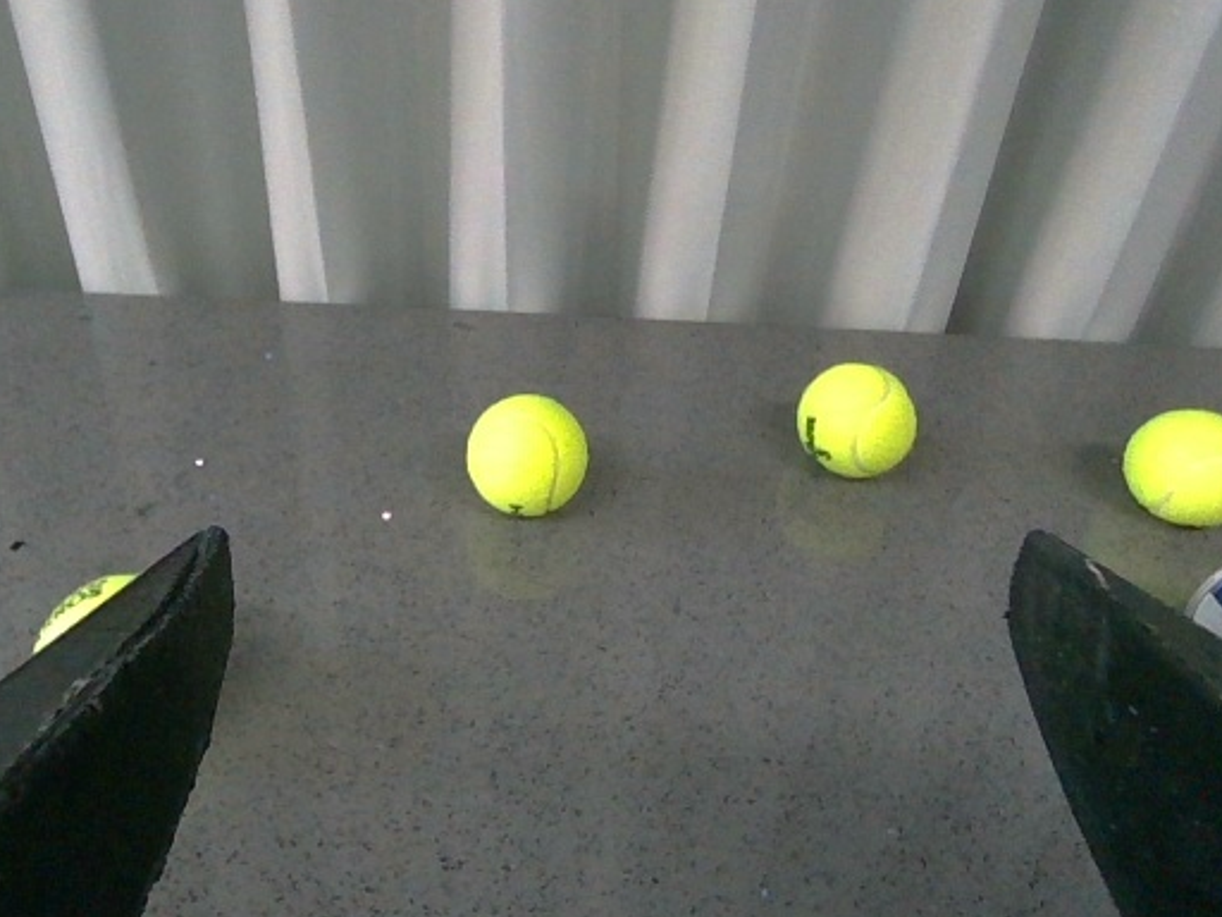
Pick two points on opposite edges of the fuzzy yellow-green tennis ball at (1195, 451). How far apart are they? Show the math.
Physical size ≈ 6.7 cm
Edges: (1195, 409), (1195, 526)
Size in the image = 526 − 409 = 117 px
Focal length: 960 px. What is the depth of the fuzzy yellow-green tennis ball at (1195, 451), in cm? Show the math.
Distance from the camera = focal length × physical size ÷ size in the image = 960 × 6.7 ÷ 117 = 55.0 cm
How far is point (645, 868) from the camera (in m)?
0.36
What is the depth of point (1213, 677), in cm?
7.5
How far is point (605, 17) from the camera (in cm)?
64.6
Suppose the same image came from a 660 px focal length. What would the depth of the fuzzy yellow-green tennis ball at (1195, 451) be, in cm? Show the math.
Distance from the camera = focal length × physical size ÷ size in the image = 660 × 6.7 ÷ 117 = 37.8 cm
